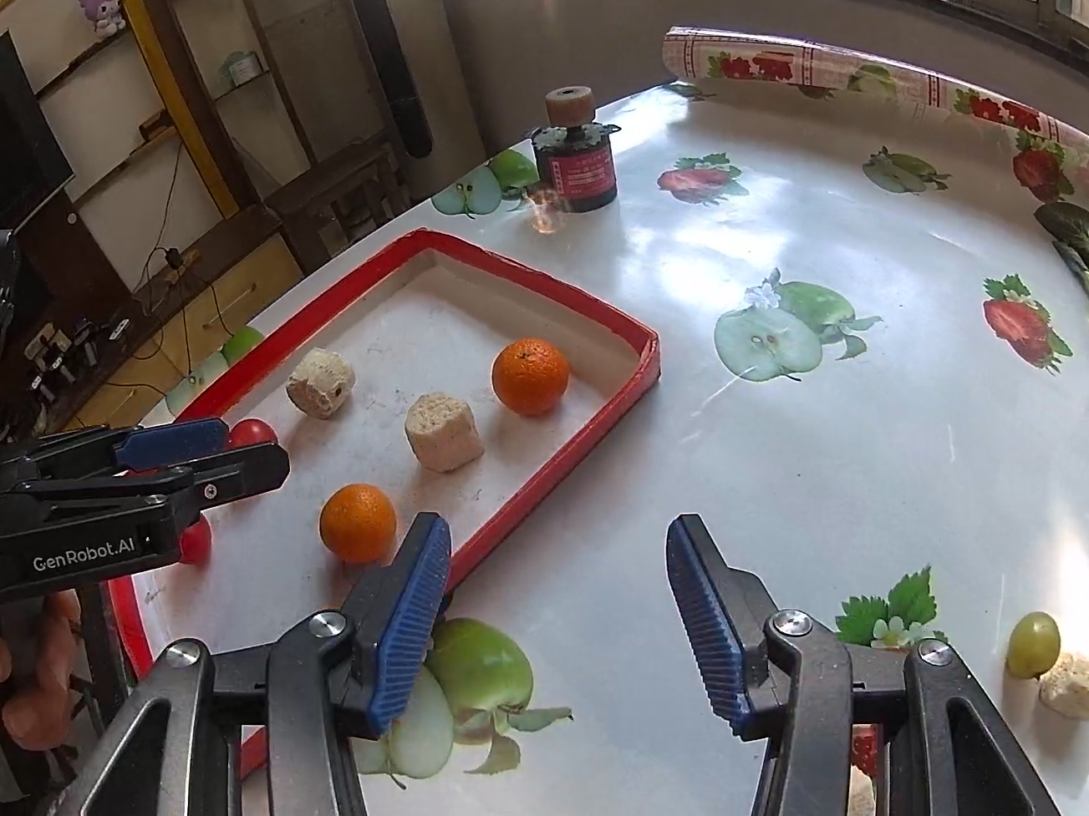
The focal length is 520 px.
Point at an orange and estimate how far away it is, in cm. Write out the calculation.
Pixel: (530, 372)
Opposite edges: (497, 356), (562, 395)
Size in the image = sqrt((562 - 497)^2 + (395 - 356)^2) = 76 px
Physical size ≈ 3.6 cm
Distance = focal length * physical size / size in the image = 520 * 3.6 / 76 = 24.6 cm
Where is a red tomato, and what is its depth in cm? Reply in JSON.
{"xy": [256, 429], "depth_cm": 24.7}
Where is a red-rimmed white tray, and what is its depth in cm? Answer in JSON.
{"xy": [423, 316], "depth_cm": 31.9}
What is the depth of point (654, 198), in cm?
37.0
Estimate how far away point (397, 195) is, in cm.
148.4
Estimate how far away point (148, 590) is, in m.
0.217
